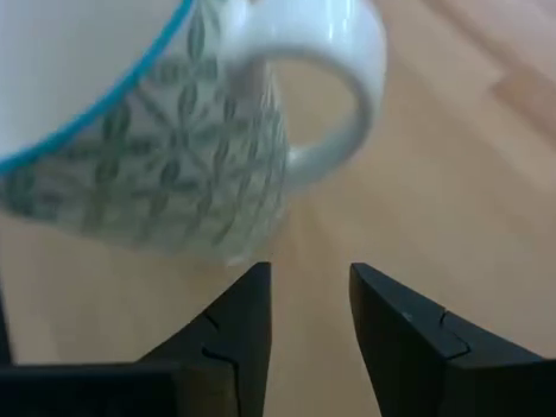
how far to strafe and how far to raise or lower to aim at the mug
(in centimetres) left by 4.2, up by 4.7
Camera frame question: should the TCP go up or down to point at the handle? up
